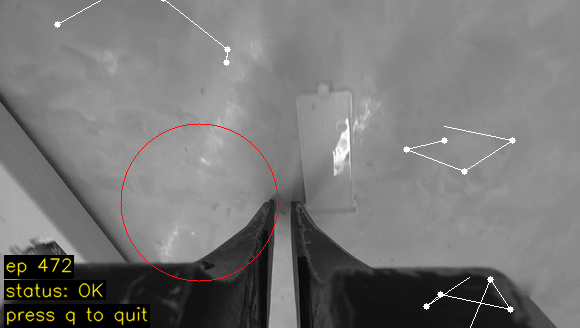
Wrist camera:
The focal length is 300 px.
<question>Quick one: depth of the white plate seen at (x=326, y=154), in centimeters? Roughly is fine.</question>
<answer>14 centimeters or so.</answer>
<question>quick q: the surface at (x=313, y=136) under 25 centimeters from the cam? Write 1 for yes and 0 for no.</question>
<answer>1</answer>
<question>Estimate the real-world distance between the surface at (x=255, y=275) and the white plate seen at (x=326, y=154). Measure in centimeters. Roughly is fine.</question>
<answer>8 centimeters or so.</answer>
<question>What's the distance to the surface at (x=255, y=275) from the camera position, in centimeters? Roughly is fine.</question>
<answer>Roughly 7 centimeters.</answer>
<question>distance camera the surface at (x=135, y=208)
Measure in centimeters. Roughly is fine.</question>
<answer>15 centimeters from the camera.</answer>
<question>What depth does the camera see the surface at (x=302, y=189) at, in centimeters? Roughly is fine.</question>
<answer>About 15 centimeters.</answer>
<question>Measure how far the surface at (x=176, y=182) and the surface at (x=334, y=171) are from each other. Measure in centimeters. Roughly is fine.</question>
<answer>I'd say 8 centimeters.</answer>
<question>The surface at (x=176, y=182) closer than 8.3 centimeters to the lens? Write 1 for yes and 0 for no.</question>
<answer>0</answer>
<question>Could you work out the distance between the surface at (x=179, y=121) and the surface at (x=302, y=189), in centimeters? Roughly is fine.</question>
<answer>The distance is about 7 centimeters.</answer>
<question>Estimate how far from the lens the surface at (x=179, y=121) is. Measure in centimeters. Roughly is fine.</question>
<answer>Roughly 13 centimeters from the viewpoint.</answer>
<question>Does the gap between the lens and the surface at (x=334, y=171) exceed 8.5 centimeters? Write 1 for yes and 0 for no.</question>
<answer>1</answer>
